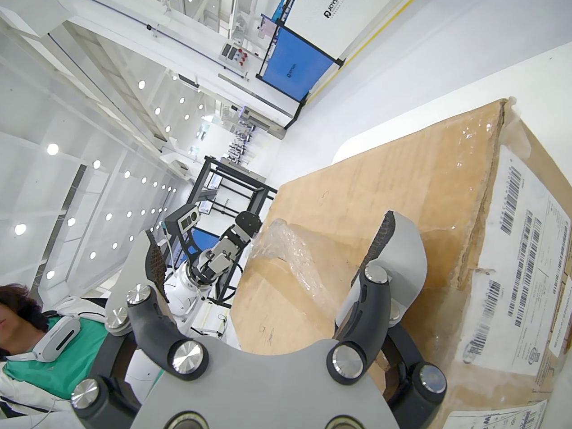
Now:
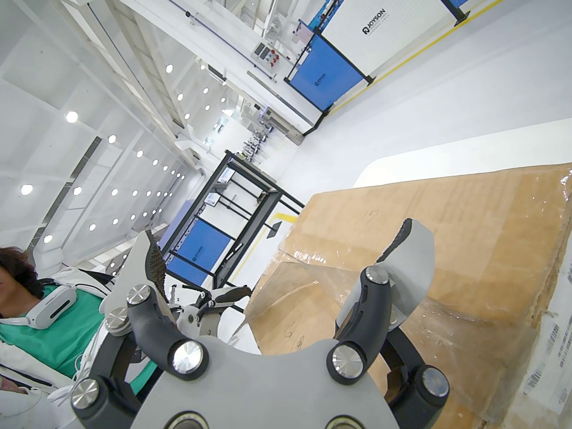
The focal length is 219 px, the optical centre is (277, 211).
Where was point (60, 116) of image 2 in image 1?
[41, 150]
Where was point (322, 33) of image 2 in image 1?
[285, 24]
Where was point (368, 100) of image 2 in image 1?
[341, 82]
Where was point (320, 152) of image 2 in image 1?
[305, 143]
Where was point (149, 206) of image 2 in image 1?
[146, 225]
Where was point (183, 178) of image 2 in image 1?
[175, 191]
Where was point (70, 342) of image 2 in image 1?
[79, 371]
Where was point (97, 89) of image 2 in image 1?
[72, 117]
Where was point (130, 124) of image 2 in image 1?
[112, 146]
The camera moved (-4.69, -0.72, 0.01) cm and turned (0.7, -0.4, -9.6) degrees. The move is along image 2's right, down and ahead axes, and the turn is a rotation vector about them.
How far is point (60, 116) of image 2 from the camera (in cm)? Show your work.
Match in image 1: (41, 150)
Lens distortion: too large to triangulate
Depth by eye ~ 323.7 cm
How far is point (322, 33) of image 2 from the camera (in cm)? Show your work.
Match in image 1: (285, 24)
Lens distortion: too large to triangulate
Depth by eye ~ 297.9 cm
